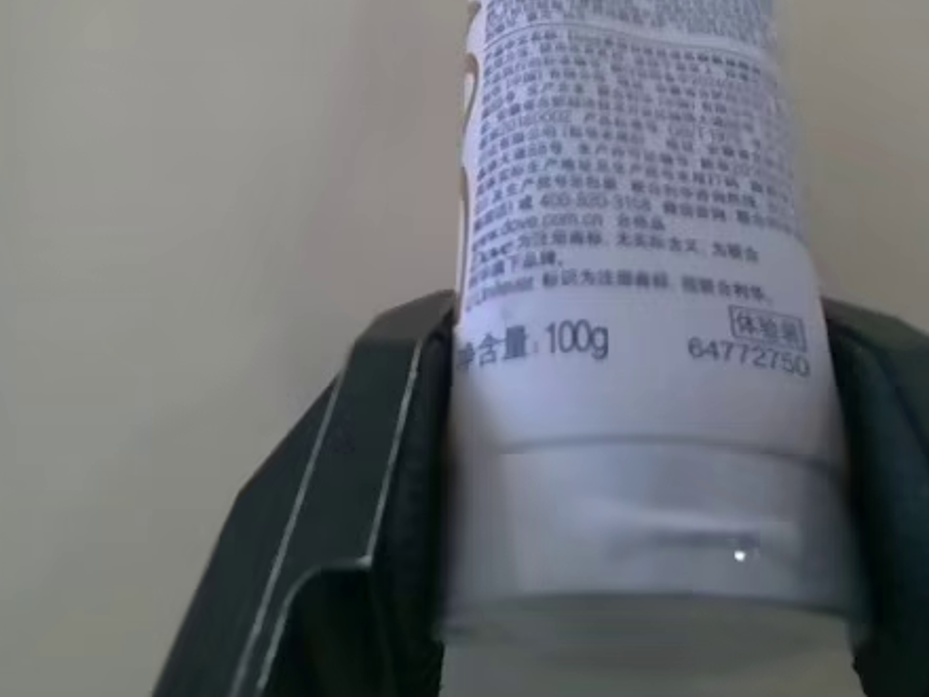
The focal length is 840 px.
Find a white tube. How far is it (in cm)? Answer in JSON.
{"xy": [649, 434], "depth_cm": 6.7}
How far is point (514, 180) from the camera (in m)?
0.08
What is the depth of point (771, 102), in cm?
9.7
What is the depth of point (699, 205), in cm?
8.1
